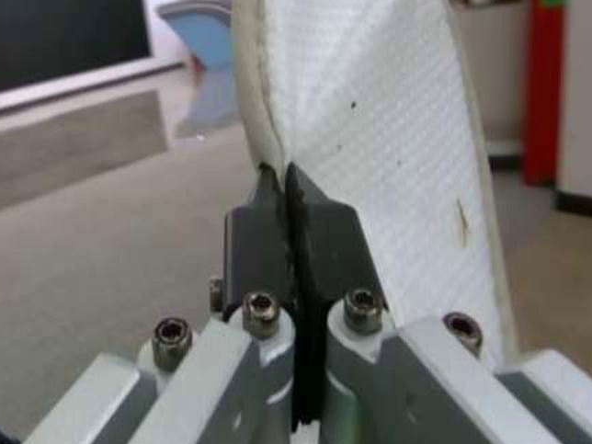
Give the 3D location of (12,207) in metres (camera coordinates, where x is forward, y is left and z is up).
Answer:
(2.233, 1.556, 0.058)

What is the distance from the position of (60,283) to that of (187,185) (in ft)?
2.626

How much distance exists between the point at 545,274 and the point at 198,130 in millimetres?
2397

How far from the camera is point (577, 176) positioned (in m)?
1.438

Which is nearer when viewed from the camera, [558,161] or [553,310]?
[553,310]

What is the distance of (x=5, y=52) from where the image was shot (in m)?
4.083

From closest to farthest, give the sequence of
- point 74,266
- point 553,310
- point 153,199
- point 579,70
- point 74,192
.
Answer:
1. point 553,310
2. point 579,70
3. point 74,266
4. point 153,199
5. point 74,192

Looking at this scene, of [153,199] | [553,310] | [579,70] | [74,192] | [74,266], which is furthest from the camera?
[74,192]

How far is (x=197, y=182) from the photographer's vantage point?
7.197 feet

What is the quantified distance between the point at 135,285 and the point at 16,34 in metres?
3.911

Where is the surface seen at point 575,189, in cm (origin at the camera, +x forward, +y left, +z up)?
(144.8, -84.8, 7.7)

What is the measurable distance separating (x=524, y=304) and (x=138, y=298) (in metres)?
1.058

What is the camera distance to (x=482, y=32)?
172.0 centimetres

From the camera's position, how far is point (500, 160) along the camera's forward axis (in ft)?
5.881

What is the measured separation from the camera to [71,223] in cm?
194.4

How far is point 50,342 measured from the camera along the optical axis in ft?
3.965

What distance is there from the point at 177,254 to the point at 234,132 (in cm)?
131.2

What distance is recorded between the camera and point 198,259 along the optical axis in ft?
4.972

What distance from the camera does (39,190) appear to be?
232.7 cm

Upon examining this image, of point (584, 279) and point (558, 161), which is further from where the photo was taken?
point (558, 161)

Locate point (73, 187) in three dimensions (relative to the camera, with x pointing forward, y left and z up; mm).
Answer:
(2367, 1273, 145)

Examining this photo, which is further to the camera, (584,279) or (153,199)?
(153,199)

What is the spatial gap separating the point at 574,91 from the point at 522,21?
365 millimetres
